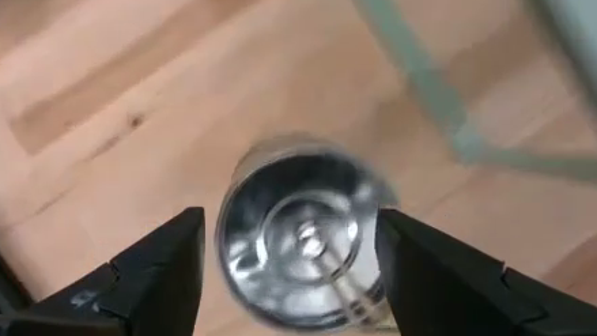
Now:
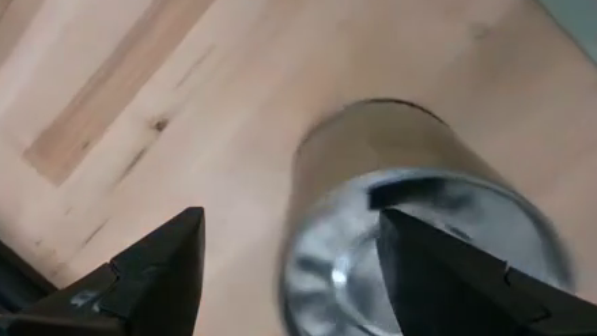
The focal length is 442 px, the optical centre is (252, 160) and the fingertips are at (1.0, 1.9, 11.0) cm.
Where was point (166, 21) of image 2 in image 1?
[162, 44]
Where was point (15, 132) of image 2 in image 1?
[8, 102]
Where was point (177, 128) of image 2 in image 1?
[149, 126]
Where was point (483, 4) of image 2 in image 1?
[380, 87]
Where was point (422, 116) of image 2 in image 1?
[333, 148]
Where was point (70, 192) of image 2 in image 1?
[40, 162]
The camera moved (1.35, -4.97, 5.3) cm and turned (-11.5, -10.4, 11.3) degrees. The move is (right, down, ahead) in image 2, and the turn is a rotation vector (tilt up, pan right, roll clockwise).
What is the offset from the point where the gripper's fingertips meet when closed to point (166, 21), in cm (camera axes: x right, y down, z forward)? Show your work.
Match in image 1: (162, 44)
Lens distortion: small
With the camera's turn undone = (162, 44) rotated by (11.5, 10.4, -11.3) degrees = (209, -39)
Disparity in y = -39 - 21 = -60 px
Pixels from centre = -39 - 160 = -199 px
Depth = (focal length · move down - pixels from centre · move ahead) / disparity = (442 · (-4.97) - (-199) · 5.3) / (-60) = (-2196.74 - (-1054.7)) / (-60) = -1142.04 / (-60) = 19.0 cm
Right of the camera = (x - centre x) · depth / focal length = (166 - 252) · 19.0 / 442 = -3.7 cm
Down from the camera = (y - centre y) · depth / focal length = (21 - 160) · 19.0 / 442 = -6.0 cm
Offset = (right, down, depth) - fingertips = (-3.7, -6.0, 19.0) - (1.0, 1.9, 11.0) = (-4.7, -7.9, 8.0) cm
Is that point where the fingertips would close? no
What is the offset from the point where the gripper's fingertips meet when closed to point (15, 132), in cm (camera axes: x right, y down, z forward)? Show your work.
Match in image 1: (8, 102)
Lens distortion: small
With the camera's turn undone = (8, 102) rotated by (11.5, 10.4, -11.3) degrees = (83, 57)
Disparity in y = 57 - 132 = -75 px
Pixels from centre = 57 - 160 = -103 px
Depth = (focal length · move down - pixels from centre · move ahead) / disparity = (442 · (-4.97) - (-103) · 5.3) / (-75) = (-2196.74 - (-545.9)) / (-75) = -1650.84 / (-75) = 22.0 cm
Right of the camera = (x - centre x) · depth / focal length = (15 - 252) · 22.0 / 442 = -11.8 cm
Down from the camera = (y - centre y) · depth / focal length = (132 - 160) · 22.0 / 442 = -1.4 cm
Offset = (right, down, depth) - fingertips = (-11.8, -1.4, 22.0) - (1.0, 1.9, 11.0) = (-12.8, -3.3, 11.0) cm
Is that point where the fingertips would close? no
